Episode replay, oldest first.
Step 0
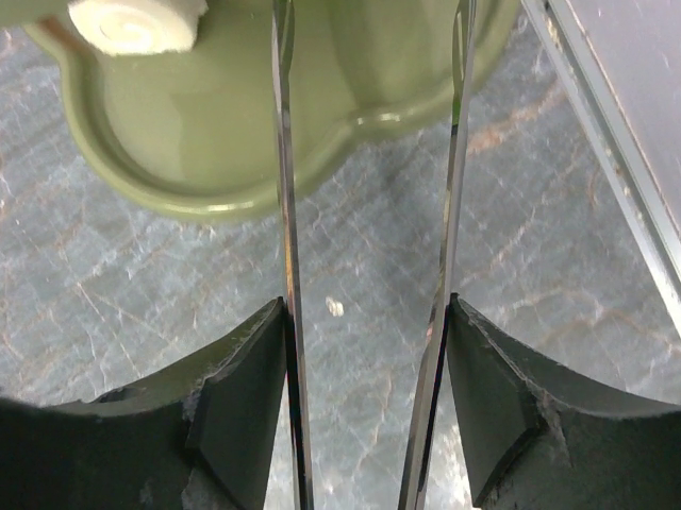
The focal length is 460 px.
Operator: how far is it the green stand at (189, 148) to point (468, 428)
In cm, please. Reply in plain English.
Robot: The actual distance between the green stand at (189, 148) and point (468, 428) is close to 19.5 cm.
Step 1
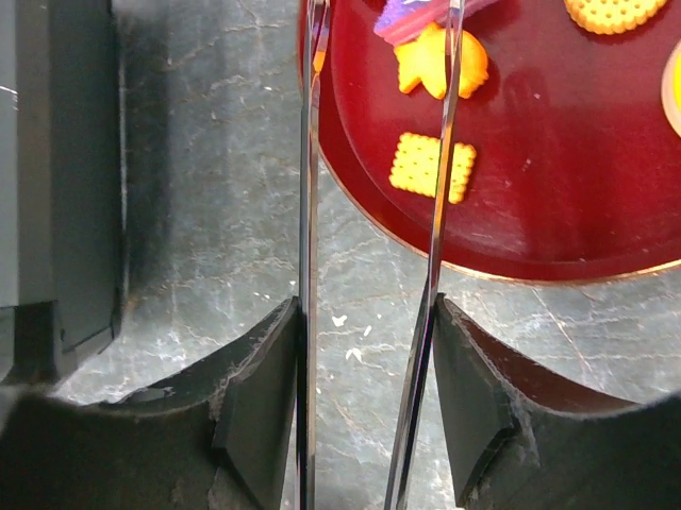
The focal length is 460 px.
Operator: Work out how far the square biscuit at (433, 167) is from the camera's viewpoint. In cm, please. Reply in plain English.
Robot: The distance from the camera to the square biscuit at (433, 167) is 25.7 cm.
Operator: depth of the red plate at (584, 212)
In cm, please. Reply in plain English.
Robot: The red plate at (584, 212) appears at a camera distance of 22.1 cm.
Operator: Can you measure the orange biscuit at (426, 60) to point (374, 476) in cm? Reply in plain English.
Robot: Point (374, 476) lies at a distance from the orange biscuit at (426, 60) of about 25.5 cm.
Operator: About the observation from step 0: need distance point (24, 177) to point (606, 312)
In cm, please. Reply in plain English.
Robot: The real-world distance between point (24, 177) and point (606, 312) is approximately 31.2 cm.
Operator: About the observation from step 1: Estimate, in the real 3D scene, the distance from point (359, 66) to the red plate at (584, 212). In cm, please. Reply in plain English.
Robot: Straight-line distance, point (359, 66) to the red plate at (584, 212): 16.6 cm.
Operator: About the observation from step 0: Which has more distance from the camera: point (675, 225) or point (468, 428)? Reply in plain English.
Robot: For point (468, 428) versus point (675, 225), the deeper object is point (675, 225).
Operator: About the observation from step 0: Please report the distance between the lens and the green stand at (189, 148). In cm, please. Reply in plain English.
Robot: The green stand at (189, 148) has a depth from the camera of 24.2 cm.
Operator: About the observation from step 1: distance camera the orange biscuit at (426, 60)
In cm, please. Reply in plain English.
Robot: The orange biscuit at (426, 60) sits 25.4 cm from the camera.
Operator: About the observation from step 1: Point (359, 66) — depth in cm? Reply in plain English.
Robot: The distance between the lens and point (359, 66) is 29.6 cm.
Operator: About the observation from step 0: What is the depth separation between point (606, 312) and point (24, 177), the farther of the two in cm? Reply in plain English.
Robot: Depth-wise, point (24, 177) exceeds point (606, 312) by 5.3 cm.
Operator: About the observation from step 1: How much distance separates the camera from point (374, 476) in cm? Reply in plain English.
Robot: The camera's distance to point (374, 476) comes out to 29.2 cm.
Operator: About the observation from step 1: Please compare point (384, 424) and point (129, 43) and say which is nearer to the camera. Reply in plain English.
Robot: Of the two, point (384, 424) and point (129, 43), the one nearest the camera is point (384, 424).
